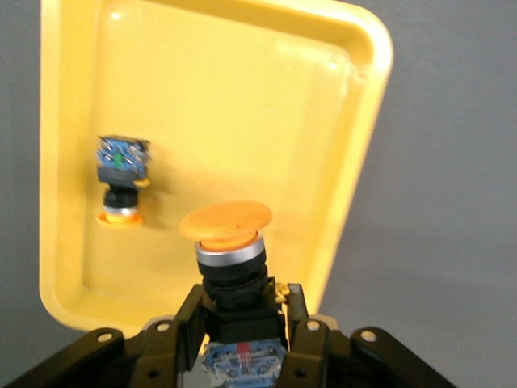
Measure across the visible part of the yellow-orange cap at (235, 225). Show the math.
Actual span ≈ 3.8 cm
Opposite edges: (179, 232), (270, 221)
Span in pixels = sqrt((270 - 179)^2 + (232 - 221)^2) = 92 px
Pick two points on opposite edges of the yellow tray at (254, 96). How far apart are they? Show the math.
Actual span ≈ 27.3 cm
Opposite edges: (40, 167), (360, 167)
Span in pixels = 360 - 40 = 320 px
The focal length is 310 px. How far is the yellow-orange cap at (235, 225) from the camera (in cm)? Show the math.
Depth = focal length * actual span / span in pixels = 310 * 3.8 / 92 = 12.8 cm
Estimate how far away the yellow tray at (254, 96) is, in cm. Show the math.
Depth = focal length * actual span / span in pixels = 310 * 27.3 / 320 = 26.4 cm
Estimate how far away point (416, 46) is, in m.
0.259
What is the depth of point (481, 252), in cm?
30.8
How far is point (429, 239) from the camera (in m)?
0.306
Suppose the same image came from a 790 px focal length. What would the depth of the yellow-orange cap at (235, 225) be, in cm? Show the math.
Depth = focal length * actual span / span in pixels = 790 * 3.8 / 92 = 32.6 cm
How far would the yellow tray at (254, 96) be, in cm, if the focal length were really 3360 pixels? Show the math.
Depth = focal length * actual span / span in pixels = 3360 * 27.3 / 320 = 286.6 cm
